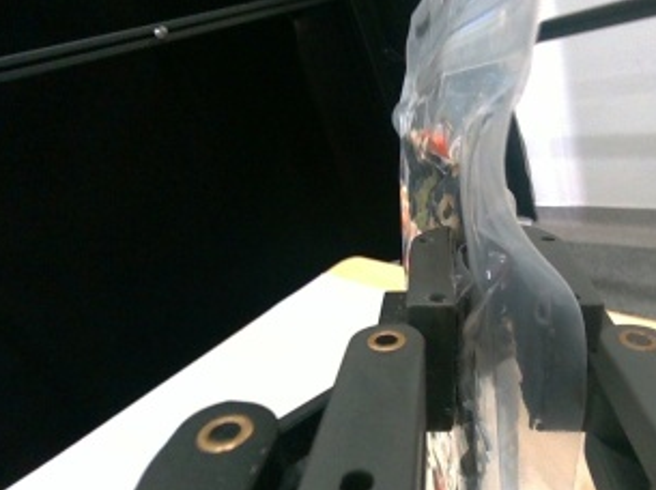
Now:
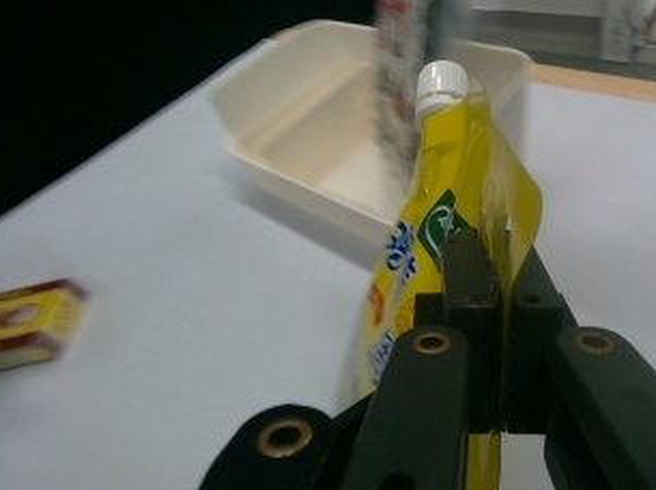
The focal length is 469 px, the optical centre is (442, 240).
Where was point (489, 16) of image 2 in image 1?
[565, 212]
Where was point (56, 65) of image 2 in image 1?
[143, 281]
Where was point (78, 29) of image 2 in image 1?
[170, 247]
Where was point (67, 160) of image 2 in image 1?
[131, 373]
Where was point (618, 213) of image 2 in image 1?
out of view
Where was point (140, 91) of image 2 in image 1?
[217, 301]
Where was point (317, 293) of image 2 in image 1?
out of view
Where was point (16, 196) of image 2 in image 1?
[71, 414]
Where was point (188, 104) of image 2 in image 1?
[213, 364]
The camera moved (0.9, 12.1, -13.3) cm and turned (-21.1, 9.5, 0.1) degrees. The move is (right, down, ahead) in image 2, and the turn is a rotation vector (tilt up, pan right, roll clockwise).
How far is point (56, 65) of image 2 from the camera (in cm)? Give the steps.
In image 1: (143, 281)
Lens distortion: small
Corrected for the turn = (143, 281) rotated by (21.1, -9.5, -0.1) degrees = (4, 98)
Parallax in x = 4 - 56 = -52 px
Pixels from centre = 4 - 442 = -438 px
Depth = (focal length * move right - pixels from centre * move ahead) / parallax = (469 * 0.9 - (-438) * (-13.3)) / (-52) = (422.1 - 5825.4) / (-52) = -5403.3 / (-52) = 103.9 cm
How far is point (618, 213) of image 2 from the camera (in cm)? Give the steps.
In image 1: out of view, so can't triangulate
Depth ≈ 32.2 cm
